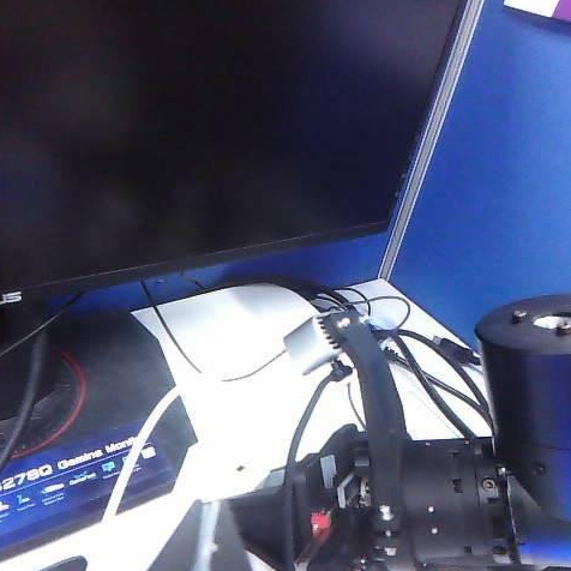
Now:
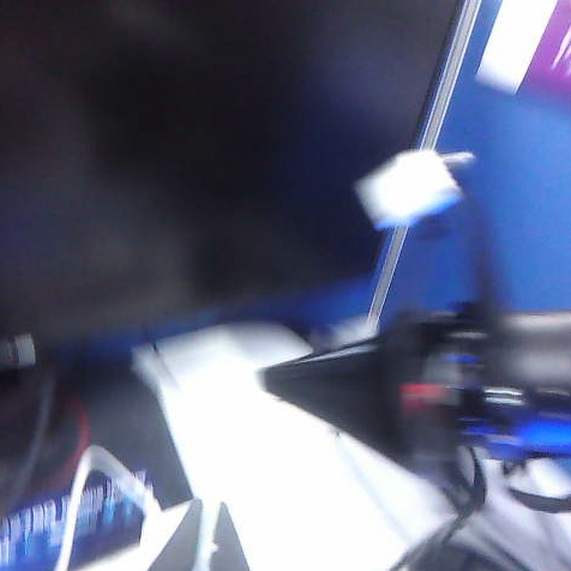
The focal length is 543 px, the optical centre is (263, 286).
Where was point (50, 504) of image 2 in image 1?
[47, 469]
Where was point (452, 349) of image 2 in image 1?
moved
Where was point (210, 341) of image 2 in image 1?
[213, 298]
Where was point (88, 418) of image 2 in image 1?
[85, 376]
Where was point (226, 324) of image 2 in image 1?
[230, 281]
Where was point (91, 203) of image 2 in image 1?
[81, 138]
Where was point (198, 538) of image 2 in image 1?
on the gripper
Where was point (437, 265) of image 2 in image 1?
[453, 221]
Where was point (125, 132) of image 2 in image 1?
[117, 54]
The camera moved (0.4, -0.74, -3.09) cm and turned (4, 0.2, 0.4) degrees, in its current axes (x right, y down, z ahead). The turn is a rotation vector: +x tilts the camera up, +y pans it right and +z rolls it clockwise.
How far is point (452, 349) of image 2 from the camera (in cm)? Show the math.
Same point in image 1: it moved, so can't triangulate
Estimated depth ≈ 21.7 cm
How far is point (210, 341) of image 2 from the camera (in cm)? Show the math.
Same point in image 1: (213, 298)
Lens distortion: small
Corrected for the turn = (213, 298) rotated by (-4, -0.2, -0.4) degrees = (211, 336)
Disparity in y = 336 − 341 = -5 px, too small to triangulate
Estimated depth ≈ 60.3 cm
